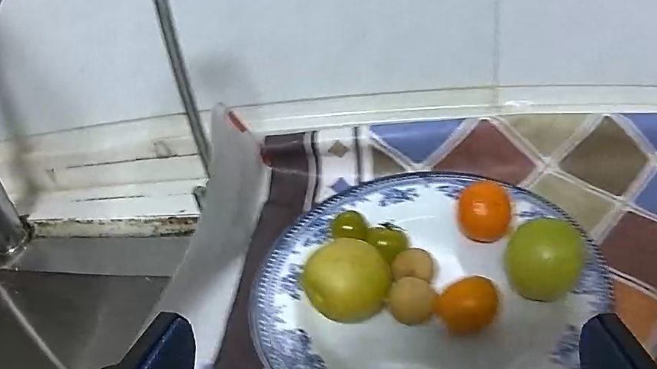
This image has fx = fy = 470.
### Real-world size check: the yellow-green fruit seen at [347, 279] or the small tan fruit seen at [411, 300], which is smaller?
small tan fruit

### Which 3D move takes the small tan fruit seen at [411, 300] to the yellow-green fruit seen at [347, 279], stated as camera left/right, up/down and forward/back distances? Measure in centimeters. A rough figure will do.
3 left, then 1 up, then 1 back

